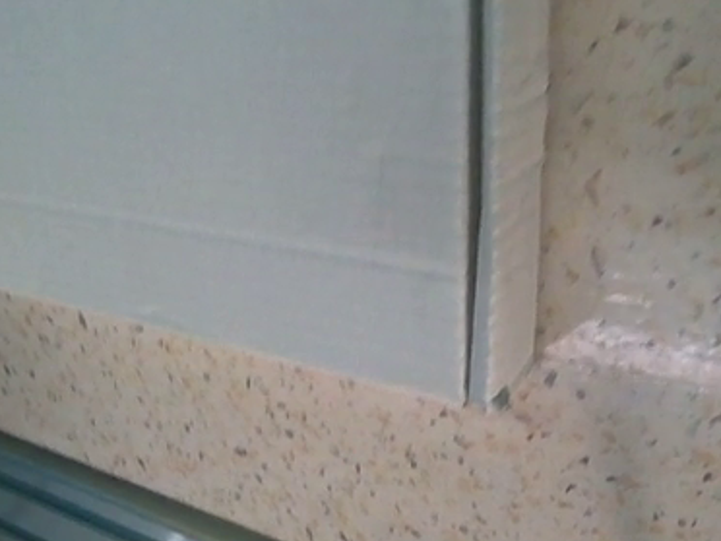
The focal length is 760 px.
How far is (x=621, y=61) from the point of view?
0.455ft

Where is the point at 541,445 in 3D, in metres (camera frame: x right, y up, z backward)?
(0.042, -0.041, -0.173)

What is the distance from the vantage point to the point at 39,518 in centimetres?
32.8

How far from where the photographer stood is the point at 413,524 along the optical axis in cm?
20.3

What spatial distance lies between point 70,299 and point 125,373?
5.7 cm

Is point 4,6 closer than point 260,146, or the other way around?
point 260,146

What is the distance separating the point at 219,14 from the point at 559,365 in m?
0.10

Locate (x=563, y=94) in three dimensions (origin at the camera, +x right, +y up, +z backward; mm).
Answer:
(39, 33, -146)

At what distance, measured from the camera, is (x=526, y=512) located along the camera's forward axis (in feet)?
0.59

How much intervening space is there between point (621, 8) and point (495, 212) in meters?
0.04

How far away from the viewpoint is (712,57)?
0.13 meters

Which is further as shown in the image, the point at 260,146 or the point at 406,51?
the point at 260,146

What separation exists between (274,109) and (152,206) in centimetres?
4.4

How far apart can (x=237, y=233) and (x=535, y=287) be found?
64mm

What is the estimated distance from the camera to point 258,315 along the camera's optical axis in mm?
167

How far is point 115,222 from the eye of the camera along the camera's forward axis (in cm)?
18.4

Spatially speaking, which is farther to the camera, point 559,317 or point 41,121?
point 41,121

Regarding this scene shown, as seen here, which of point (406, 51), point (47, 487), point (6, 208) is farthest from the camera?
point (47, 487)

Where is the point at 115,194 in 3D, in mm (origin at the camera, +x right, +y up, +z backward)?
(-56, 17, -181)

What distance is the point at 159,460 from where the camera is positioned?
0.26m

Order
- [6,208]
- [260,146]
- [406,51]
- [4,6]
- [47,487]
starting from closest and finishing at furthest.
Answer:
[406,51]
[260,146]
[4,6]
[6,208]
[47,487]

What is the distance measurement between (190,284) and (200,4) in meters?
0.06

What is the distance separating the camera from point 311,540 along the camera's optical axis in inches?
9.05
